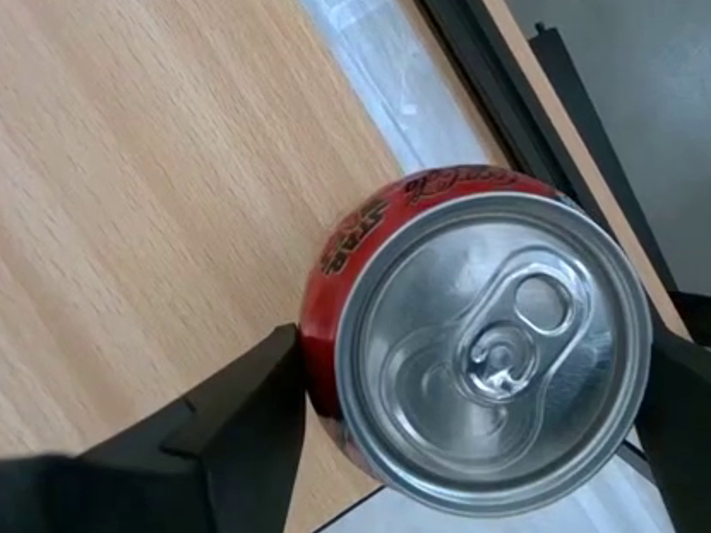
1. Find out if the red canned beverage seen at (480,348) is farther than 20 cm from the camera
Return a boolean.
false
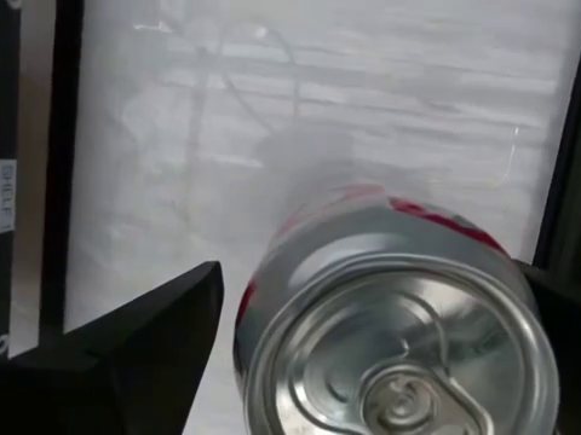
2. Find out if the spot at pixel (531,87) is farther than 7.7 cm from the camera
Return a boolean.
true
